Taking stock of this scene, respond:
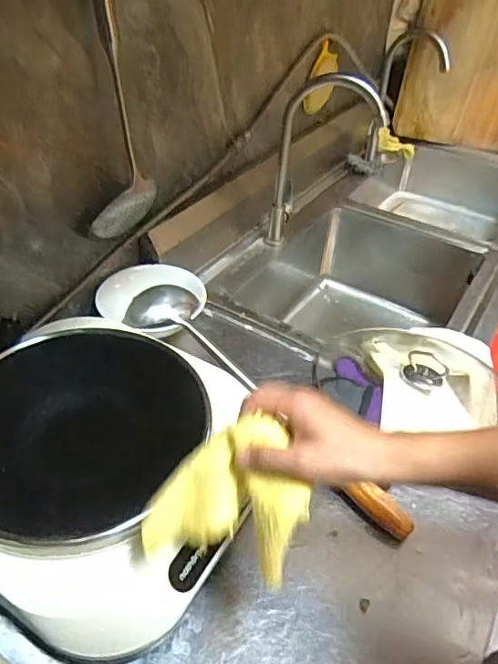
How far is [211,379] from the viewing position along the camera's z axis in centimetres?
61.2

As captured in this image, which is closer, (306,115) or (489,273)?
(489,273)

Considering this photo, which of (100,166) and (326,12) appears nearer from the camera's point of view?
(100,166)

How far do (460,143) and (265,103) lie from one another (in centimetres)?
69.1

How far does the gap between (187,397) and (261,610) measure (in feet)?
0.779

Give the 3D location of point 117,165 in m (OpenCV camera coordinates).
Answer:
(-0.172, -0.216, 0.672)

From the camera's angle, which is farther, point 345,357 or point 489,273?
point 489,273

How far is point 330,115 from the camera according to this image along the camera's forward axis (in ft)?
3.797

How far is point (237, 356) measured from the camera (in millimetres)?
709

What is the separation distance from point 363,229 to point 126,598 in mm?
834

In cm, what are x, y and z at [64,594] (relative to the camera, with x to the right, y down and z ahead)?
(-15.0, 21.2, 41.6)

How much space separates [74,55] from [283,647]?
61.0 centimetres

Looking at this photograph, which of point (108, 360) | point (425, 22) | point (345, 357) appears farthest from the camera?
point (425, 22)

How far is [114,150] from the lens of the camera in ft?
2.159

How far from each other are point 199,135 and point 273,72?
202mm

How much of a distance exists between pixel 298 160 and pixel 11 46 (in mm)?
729

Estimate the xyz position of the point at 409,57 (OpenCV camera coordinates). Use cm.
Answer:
(34.9, -60.4, 119.4)

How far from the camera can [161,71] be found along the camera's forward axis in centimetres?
67.2

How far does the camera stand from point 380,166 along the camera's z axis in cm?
121.4

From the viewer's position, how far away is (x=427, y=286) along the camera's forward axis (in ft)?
3.879

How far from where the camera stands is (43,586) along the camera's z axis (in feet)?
1.366

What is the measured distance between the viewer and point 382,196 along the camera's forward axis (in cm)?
140.5

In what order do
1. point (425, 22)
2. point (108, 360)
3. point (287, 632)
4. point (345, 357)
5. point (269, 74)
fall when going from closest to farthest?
point (287, 632) → point (108, 360) → point (345, 357) → point (269, 74) → point (425, 22)
